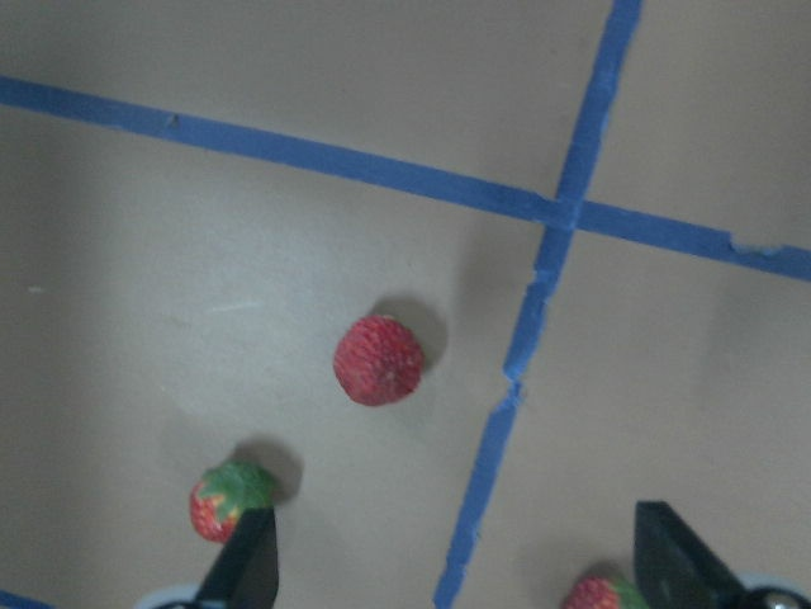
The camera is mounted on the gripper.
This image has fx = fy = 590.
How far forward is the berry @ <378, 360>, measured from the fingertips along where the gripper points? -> 3.5 cm
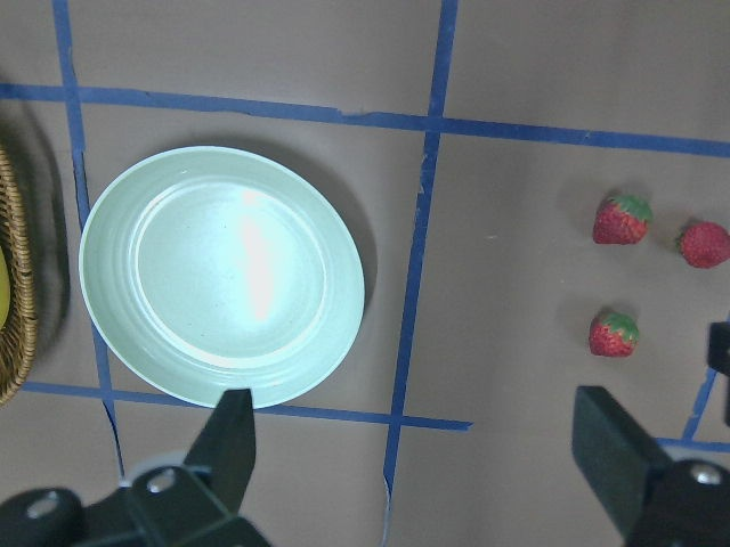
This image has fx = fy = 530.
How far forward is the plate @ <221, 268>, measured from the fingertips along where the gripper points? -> 22.5 cm
